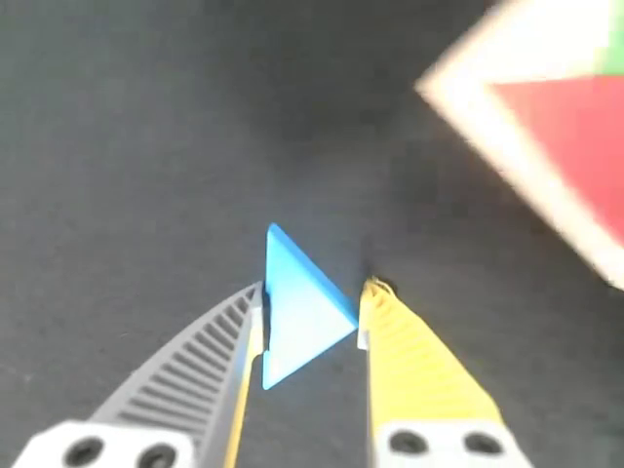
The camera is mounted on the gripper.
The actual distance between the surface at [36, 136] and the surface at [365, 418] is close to 19 cm.
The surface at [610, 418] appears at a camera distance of 21 cm.
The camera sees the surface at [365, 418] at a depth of 22 cm.
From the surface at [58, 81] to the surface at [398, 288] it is 15 cm.
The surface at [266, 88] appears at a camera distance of 15 cm.
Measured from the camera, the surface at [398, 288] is 19 cm away.
